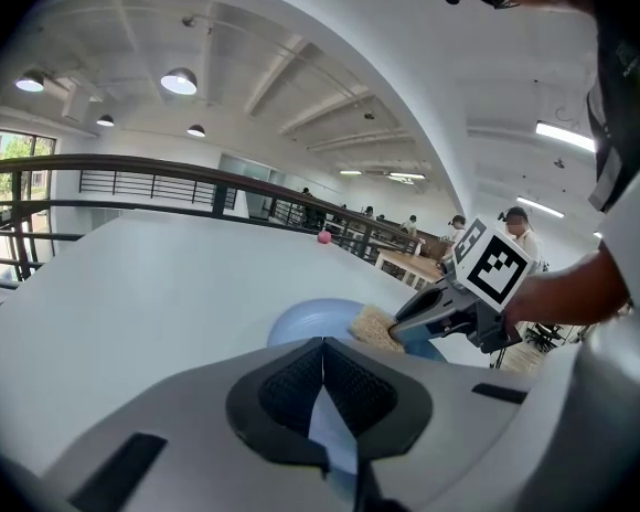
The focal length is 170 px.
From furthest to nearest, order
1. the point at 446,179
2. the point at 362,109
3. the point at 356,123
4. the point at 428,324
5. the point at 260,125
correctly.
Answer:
the point at 260,125
the point at 356,123
the point at 362,109
the point at 446,179
the point at 428,324

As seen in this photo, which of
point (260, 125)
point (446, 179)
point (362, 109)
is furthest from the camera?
point (260, 125)

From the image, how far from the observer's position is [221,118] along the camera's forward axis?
13.507 feet

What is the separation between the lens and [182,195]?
4.878 meters

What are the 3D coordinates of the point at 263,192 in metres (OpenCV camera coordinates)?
(-0.328, -0.367, 0.896)

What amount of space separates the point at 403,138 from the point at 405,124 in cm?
263.9

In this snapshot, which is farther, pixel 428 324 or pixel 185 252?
pixel 185 252

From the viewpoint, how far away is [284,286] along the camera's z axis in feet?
1.140

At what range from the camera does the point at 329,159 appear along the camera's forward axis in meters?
6.346

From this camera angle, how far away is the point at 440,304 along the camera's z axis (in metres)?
0.177

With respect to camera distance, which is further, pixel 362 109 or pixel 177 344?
pixel 362 109

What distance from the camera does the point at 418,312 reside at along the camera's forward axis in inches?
7.83

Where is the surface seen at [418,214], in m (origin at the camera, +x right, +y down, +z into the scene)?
(3.454, -1.451, 5.218)

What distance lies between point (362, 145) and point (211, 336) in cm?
591.9

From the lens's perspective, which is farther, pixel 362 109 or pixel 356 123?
pixel 356 123

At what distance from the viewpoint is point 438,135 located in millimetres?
1630

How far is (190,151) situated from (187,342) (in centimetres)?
704.7

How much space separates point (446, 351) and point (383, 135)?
4988mm

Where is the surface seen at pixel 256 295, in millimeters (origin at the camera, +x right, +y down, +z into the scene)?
(-115, 71, 286)

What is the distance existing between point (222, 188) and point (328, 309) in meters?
0.852

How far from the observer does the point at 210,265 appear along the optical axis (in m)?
0.325

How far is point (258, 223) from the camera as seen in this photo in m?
0.939

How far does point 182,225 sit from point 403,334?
0.717m
